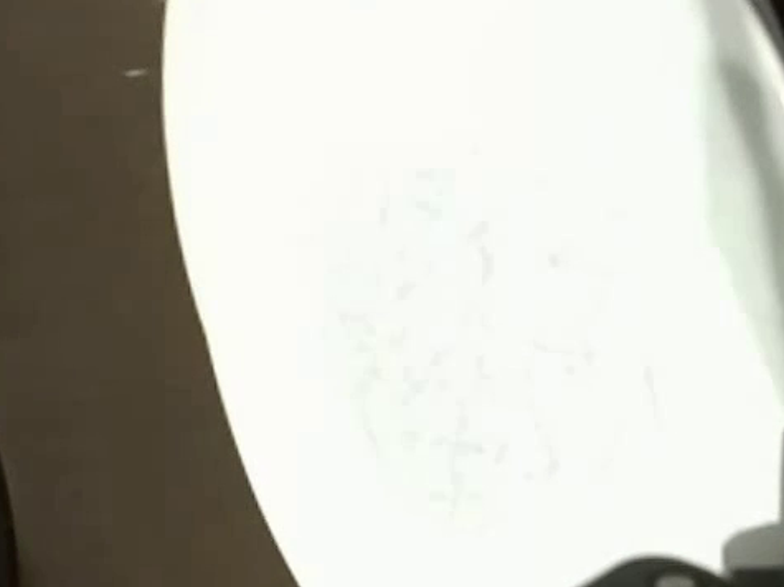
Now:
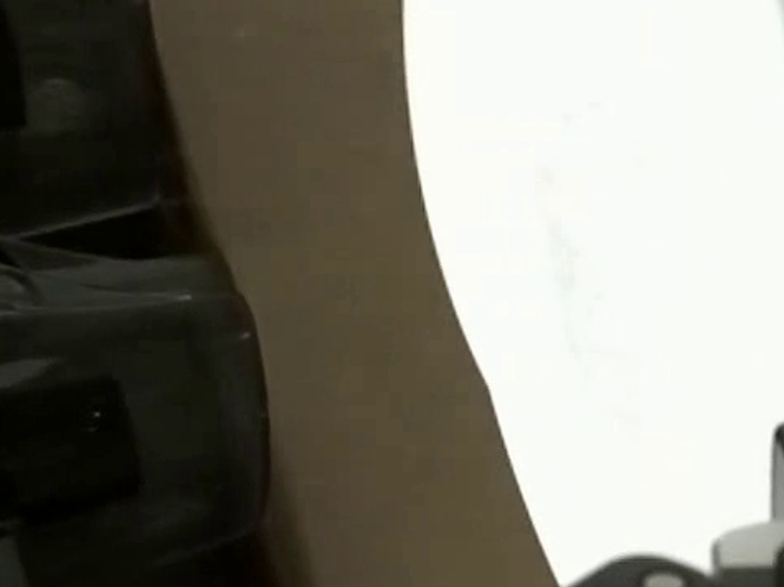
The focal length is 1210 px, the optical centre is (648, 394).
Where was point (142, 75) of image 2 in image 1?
out of view
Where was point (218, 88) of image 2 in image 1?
out of view
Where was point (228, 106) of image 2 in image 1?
out of view
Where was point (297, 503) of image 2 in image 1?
out of view
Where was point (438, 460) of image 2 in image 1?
[207, 567]
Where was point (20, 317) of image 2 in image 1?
out of view
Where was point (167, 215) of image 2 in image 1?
out of view
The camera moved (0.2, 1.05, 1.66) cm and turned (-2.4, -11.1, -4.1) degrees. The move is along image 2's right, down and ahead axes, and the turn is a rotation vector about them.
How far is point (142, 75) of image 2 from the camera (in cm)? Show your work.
Match in image 1: out of view, so can't triangulate
Estimated depth ~ 57.8 cm
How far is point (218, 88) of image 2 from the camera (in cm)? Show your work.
Match in image 1: out of view, so can't triangulate
Estimated depth ~ 50.8 cm
